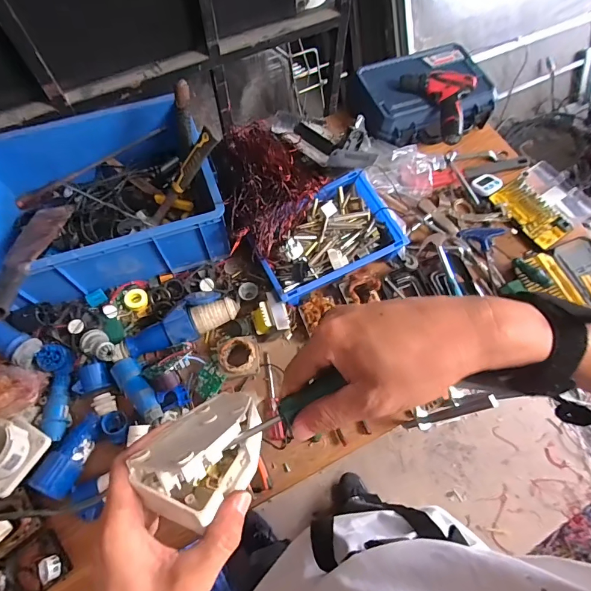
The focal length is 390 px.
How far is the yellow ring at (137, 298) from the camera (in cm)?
84.6
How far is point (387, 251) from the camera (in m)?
0.83
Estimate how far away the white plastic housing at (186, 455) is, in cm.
27.6
